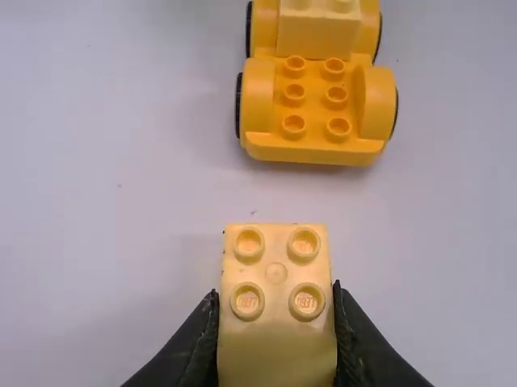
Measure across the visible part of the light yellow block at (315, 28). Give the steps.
Actual span ≈ 3.2 cm
Edges: (278, 28), (359, 30)
Apparent span = √((359 − 278)² + (30 − 28)²) = 81 px
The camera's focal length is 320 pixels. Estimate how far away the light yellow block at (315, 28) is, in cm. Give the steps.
Distance = focal length × actual span / apparent span = 320 × 3.2 / 81 = 12.6 cm
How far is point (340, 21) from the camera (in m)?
0.121
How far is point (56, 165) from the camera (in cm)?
13.1
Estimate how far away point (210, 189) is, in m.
0.128
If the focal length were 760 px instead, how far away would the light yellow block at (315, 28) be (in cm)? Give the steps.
Distance = focal length × actual span / apparent span = 760 × 3.2 / 81 = 30.0 cm
